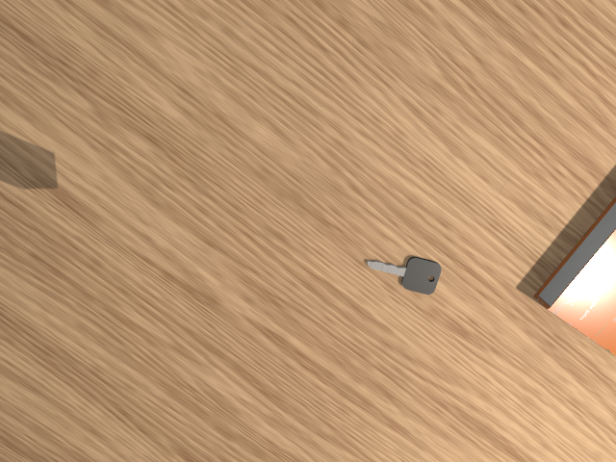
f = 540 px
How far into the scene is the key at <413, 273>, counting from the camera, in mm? 343 millimetres
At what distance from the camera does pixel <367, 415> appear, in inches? 14.6 inches
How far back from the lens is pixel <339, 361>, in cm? 36.2 centimetres
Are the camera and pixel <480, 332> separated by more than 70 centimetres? no
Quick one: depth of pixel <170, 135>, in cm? 33.0 centimetres
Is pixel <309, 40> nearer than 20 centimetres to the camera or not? no
